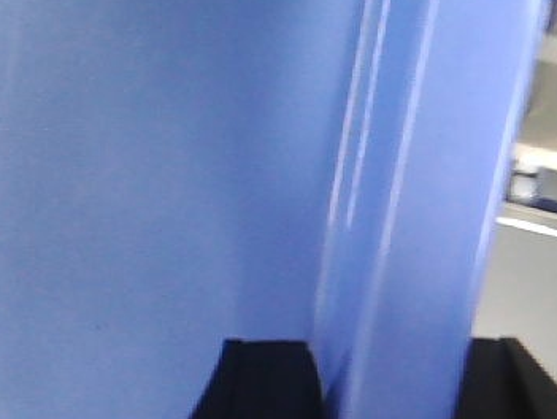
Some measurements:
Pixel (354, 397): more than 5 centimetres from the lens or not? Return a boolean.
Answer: true
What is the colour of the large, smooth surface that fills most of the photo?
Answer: Blue
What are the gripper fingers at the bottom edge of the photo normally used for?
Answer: They are normally used for grasping and holding objects.
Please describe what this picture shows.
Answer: The picture shows a close, blurry view of a large, smooth object with a curved, shiny rim, with gripper fingers at the bottom edge and an out-of-focus background on the right.
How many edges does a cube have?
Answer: Twelve edges
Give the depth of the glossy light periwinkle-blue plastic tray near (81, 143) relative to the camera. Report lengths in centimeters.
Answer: 17.4
